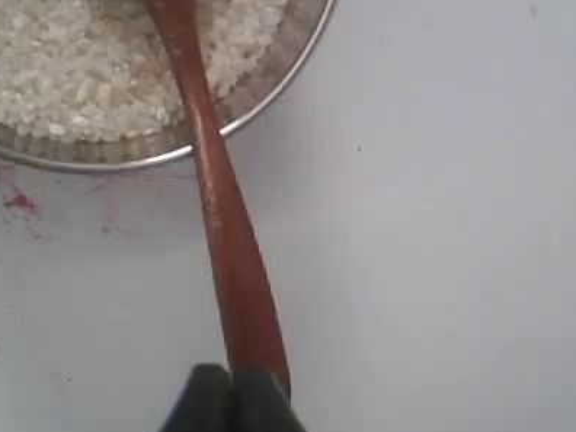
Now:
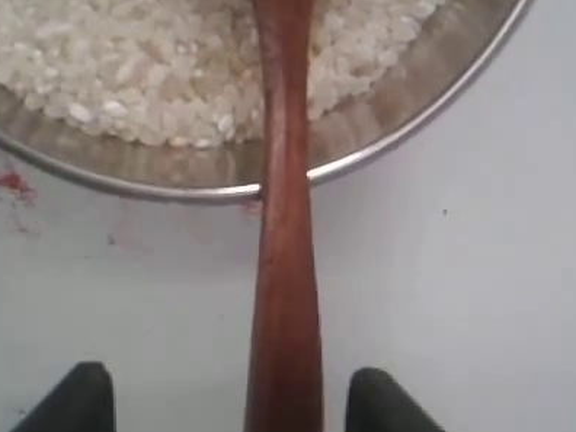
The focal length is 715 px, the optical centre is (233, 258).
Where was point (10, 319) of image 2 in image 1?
[43, 308]
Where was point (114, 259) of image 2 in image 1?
[110, 244]
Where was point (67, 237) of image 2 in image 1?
[71, 235]
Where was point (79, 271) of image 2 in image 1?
[86, 259]
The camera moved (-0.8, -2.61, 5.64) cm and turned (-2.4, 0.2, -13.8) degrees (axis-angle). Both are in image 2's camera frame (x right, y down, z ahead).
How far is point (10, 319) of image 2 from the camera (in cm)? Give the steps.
Same point in image 1: (43, 308)
Lens distortion: small
With the camera's turn undone = (43, 308) rotated by (2.4, -0.2, 13.8) degrees = (38, 231)
Disparity in y = 231 - 319 = -88 px
Pixels from centre = 231 - 258 = -27 px
Depth = (focal length * move down - pixels from centre * move ahead) / disparity = (715 * (-2.61) - (-27) * 5.64) / (-88) = (-1866.15 - (-152.28)) / (-88) = -1713.87 / (-88) = 19.5 cm
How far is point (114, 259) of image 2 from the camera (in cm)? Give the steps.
Same point in image 1: (110, 244)
Lens distortion: small
With the camera's turn undone = (110, 244) rotated by (2.4, -0.2, 13.8) degrees = (118, 185)
Disparity in y = 185 - 259 = -74 px
Pixels from centre = 185 - 258 = -73 px
Depth = (focal length * move down - pixels from centre * move ahead) / disparity = (715 * (-2.61) - (-73) * 5.64) / (-74) = (-1866.15 - (-411.72)) / (-74) = -1454.43 / (-74) = 19.7 cm
